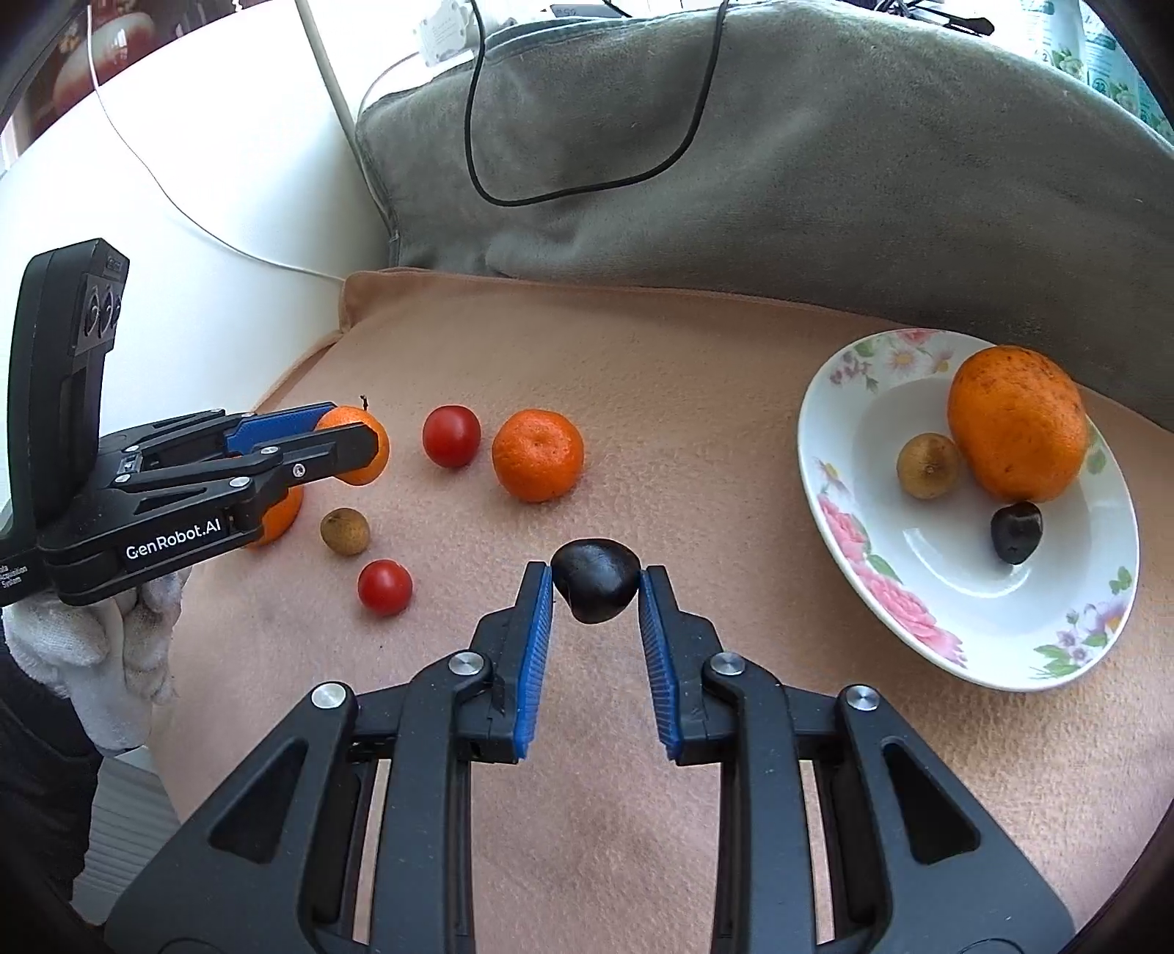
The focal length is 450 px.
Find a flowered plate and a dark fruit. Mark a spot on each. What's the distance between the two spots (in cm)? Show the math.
Flowered plate: pixel (955, 577), depth ≈ 12.5 cm
Dark fruit: pixel (596, 574), depth ≈ 11.4 cm
Offset in the image plane ≈ 13.7 cm
Depth offset = 12.5 - 11.4 = 1.1 cm
Total distance = sqrt(offset in the image plane^2 + depth offset^2) = sqrt(13.7^2 + 1.1^2) = 13.7 cm
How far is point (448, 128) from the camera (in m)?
0.258
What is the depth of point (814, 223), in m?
0.177
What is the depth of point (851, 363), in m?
0.178
